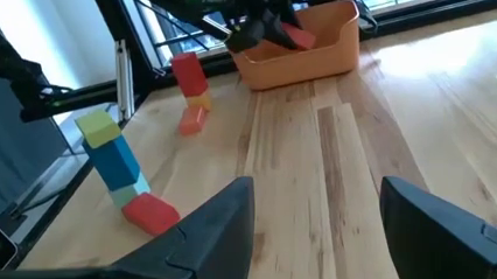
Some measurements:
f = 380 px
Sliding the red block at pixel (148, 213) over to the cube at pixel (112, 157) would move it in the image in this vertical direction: up.
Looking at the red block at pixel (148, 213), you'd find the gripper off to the right in this shot.
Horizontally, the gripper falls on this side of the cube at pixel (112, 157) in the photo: right
